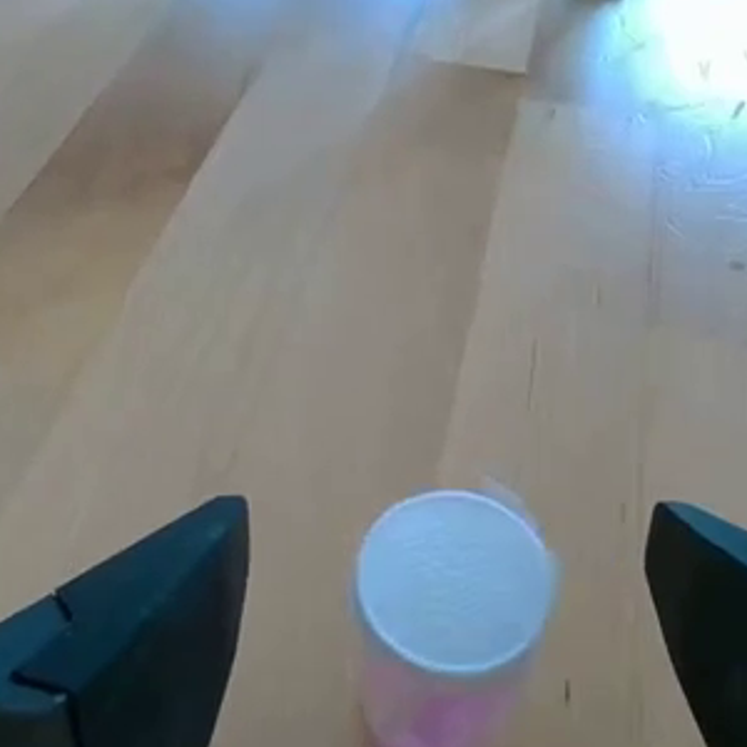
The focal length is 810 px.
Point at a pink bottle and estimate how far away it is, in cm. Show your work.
Position in the image: (444, 623)
Edges: (362, 631), (544, 631)
Apparent size = 544 − 362 = 182 px
Actual size ≈ 2.3 cm
Distance from the camera = focal length × actual size / apparent size = 810 × 2.3 / 182 = 10.2 cm
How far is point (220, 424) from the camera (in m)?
0.20
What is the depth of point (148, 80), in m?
0.29
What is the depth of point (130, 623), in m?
0.07
